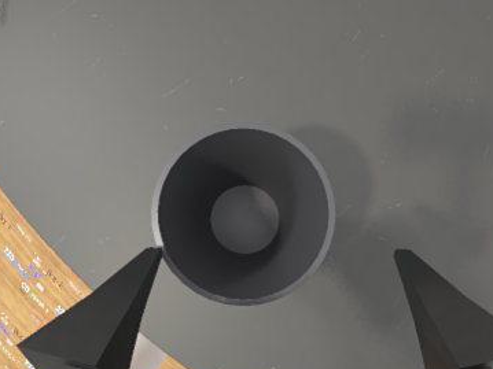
### Which direction, left or right, aligns the end effector with the cup near x=243, y=213?
Left

### what in-plane offset gets the end effector aligned with the spot at x=283, y=72 in the wrist cam view
0.4 centimetres to the right, 4.6 centimetres up

### Sideways, where's the spot at x=199, y=239 compared to the fingertips?
4.9 centimetres to the left

### Is the gripper to the left of the spot at x=143, y=8 in the image? (yes/no)
No

